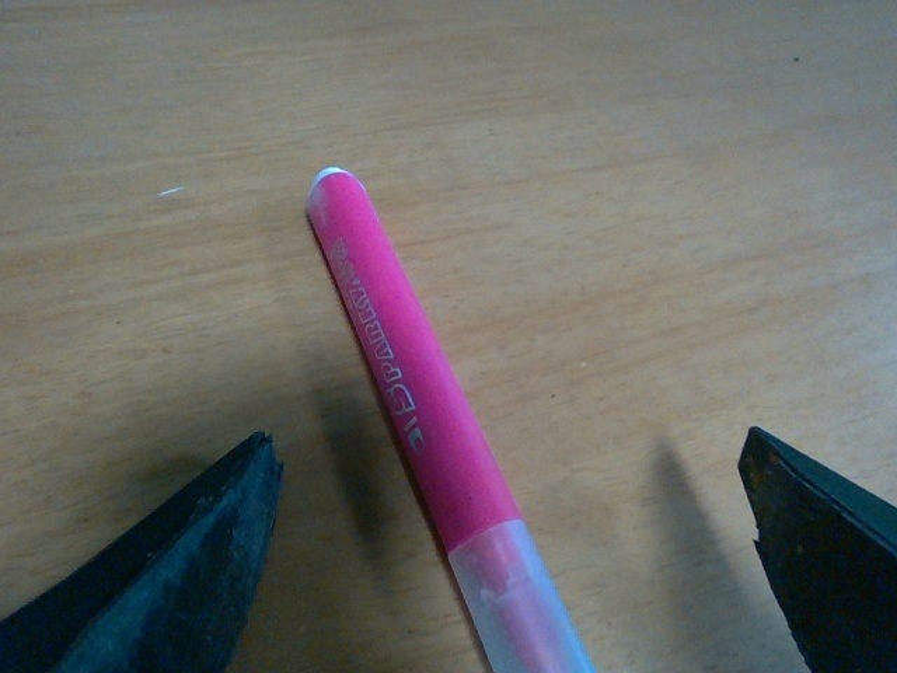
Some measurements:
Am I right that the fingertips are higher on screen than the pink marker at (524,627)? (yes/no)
yes
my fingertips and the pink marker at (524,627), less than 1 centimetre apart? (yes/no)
no
